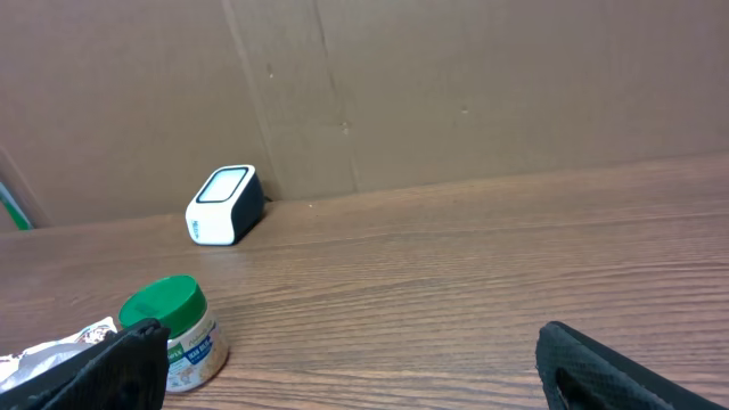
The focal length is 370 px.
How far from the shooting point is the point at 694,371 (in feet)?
0.837

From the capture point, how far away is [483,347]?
0.309m

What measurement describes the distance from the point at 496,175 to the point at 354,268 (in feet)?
0.988

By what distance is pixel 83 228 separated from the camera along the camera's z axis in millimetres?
781

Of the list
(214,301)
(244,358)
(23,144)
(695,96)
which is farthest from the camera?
(23,144)

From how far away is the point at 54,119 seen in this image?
28.78 inches

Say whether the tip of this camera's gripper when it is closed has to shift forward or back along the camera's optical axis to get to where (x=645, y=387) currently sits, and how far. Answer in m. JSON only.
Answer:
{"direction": "back", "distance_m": 0.033}

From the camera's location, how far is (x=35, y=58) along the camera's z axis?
0.675 meters

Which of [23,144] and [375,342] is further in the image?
[23,144]

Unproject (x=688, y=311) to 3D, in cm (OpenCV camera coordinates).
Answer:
(26.8, 8.8, 29.9)

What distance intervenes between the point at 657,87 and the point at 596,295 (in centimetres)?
35.7

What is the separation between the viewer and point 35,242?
76.8 centimetres

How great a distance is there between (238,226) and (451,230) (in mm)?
321

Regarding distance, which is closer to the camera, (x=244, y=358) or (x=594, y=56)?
(x=244, y=358)

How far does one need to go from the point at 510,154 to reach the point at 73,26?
76.9 centimetres

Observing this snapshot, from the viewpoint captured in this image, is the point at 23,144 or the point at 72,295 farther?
the point at 23,144

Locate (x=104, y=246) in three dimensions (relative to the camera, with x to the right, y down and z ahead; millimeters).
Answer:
(-473, 79, 674)

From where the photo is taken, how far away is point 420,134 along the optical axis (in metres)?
0.598

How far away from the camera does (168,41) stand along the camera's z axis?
608mm

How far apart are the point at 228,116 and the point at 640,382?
2.219 feet

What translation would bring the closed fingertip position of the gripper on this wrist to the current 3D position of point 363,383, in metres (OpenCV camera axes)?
(0.002, 0.112, 0.207)

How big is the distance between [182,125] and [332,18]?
1.120ft

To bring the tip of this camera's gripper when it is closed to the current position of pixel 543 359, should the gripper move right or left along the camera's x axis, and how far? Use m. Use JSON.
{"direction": "right", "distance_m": 0.046}

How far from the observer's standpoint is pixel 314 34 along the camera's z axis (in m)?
0.558

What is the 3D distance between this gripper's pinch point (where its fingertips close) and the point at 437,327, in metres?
0.266

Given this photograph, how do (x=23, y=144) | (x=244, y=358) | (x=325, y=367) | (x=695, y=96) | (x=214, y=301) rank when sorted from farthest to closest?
(x=23, y=144), (x=695, y=96), (x=214, y=301), (x=244, y=358), (x=325, y=367)

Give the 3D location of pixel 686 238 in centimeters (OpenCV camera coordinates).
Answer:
(33.6, 3.6, 37.8)
